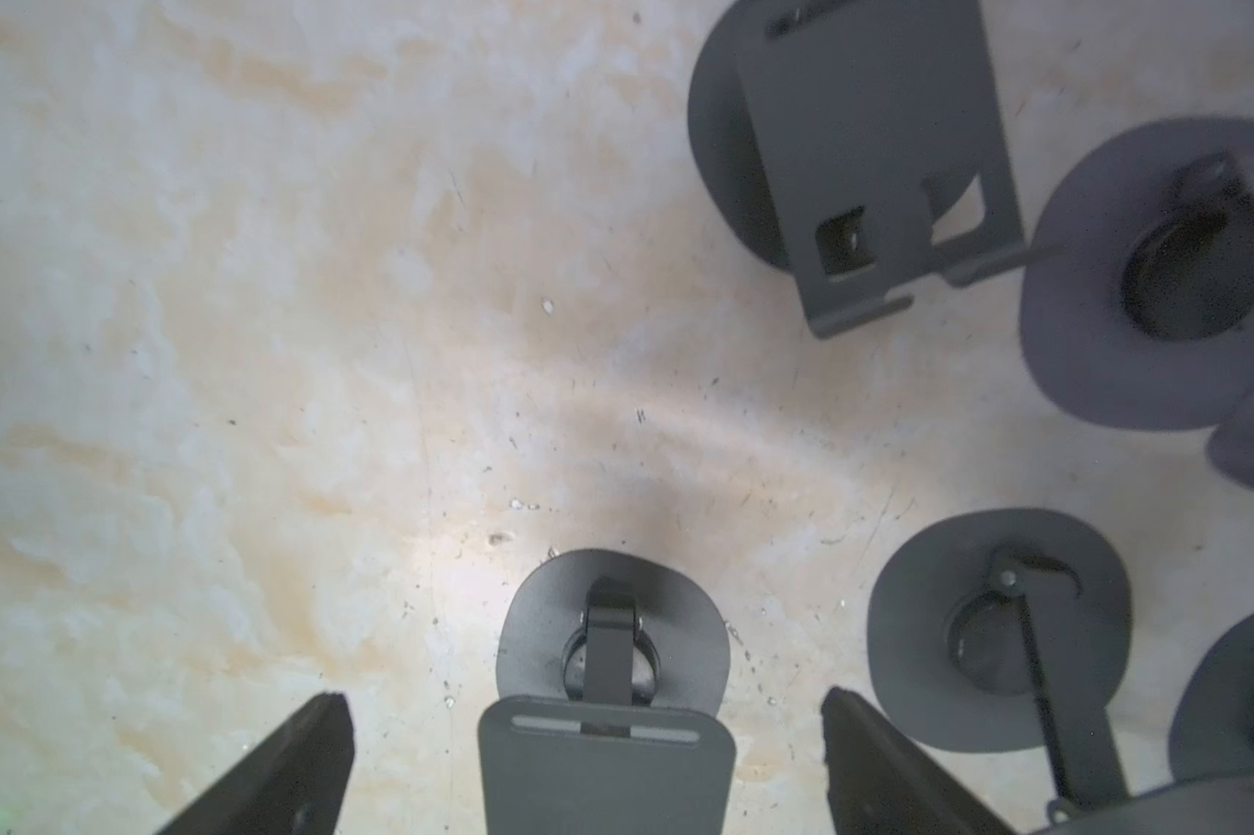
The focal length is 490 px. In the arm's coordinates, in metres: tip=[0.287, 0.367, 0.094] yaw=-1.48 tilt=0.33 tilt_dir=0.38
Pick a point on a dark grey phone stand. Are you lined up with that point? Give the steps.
Dark grey phone stand: pixel (605, 741)
Where the gripper would land: (613, 544)
Offset right in the picture ≈ 0.002 m
Offset up in the picture ≈ -0.018 m
Picture right, in the arm's axes = (cos(yaw), sin(yaw)) = (cos(-1.48), sin(-1.48)) = (0.091, -0.996)
Picture up, in the arm's axes = (-sin(yaw), cos(yaw)) = (0.996, 0.091)
Move = offset right * picture right + offset up * picture up = 0.002 * (0.091, -0.996) + (-0.018) * (0.996, 0.091) = (-0.018, -0.004) m
New position = tip + move = (0.287, 0.367) + (-0.018, -0.004) = (0.269, 0.363) m
Length of the move = sqrt((-0.018)^2 + (-0.004)^2) = 0.018 m
Lined up (within 0.02 m)? 0.018 < 0.02, so yes
